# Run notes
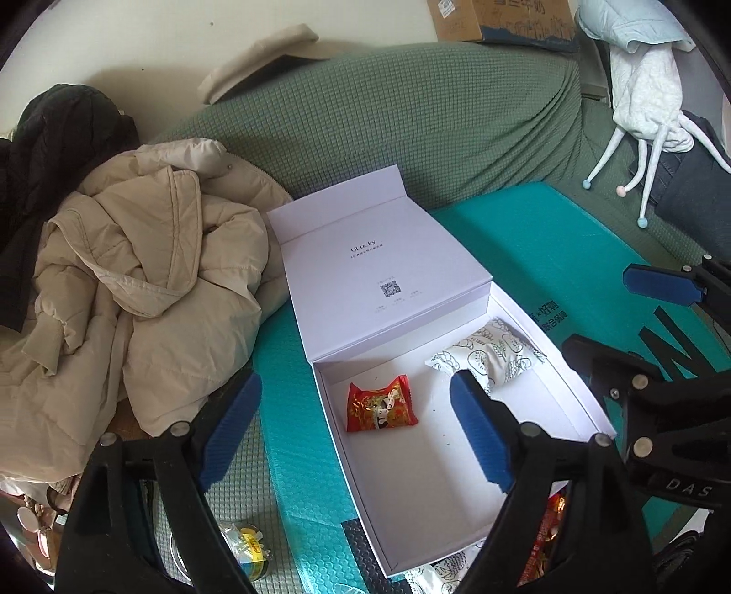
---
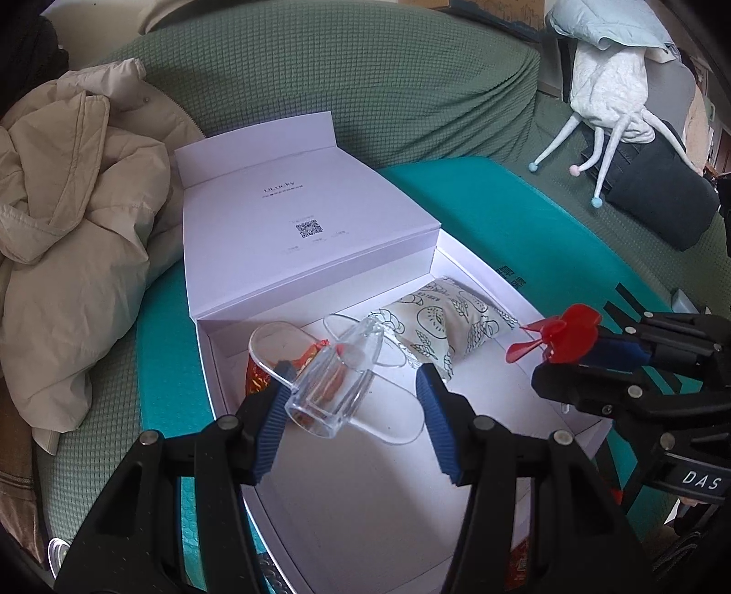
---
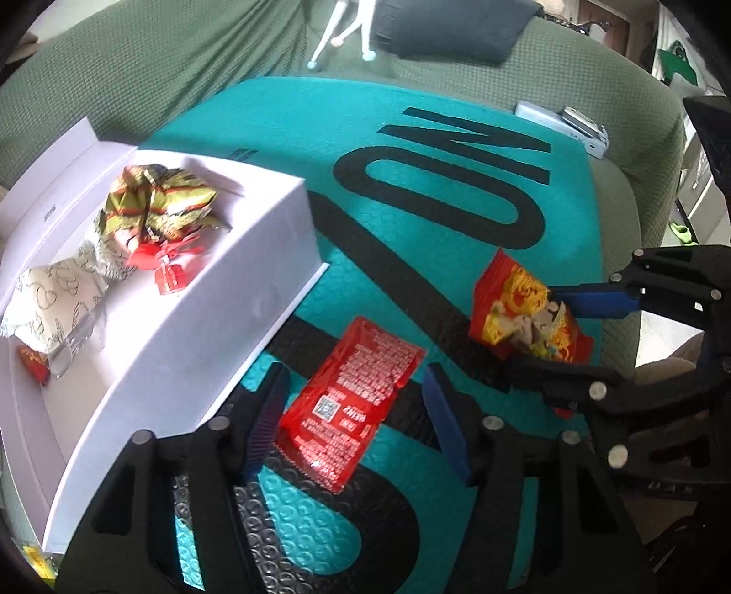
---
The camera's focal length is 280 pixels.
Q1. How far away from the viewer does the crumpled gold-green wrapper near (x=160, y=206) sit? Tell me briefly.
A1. Depth: 112 mm.

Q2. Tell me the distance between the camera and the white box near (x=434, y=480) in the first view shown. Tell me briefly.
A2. Its depth is about 213 mm.

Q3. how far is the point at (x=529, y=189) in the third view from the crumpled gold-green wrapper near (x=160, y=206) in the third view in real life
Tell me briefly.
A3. Somewhere around 255 mm.

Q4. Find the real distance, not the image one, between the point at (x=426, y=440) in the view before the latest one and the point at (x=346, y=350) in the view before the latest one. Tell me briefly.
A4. They're about 112 mm apart.

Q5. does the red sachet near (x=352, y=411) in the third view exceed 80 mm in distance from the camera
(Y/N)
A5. Y

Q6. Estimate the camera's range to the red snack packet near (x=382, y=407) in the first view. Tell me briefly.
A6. 250 mm, roughly.

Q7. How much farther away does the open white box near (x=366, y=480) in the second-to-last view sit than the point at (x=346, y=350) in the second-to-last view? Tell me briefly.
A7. Looks like 44 mm.

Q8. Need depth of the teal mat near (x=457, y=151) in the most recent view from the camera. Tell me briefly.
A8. About 221 mm.

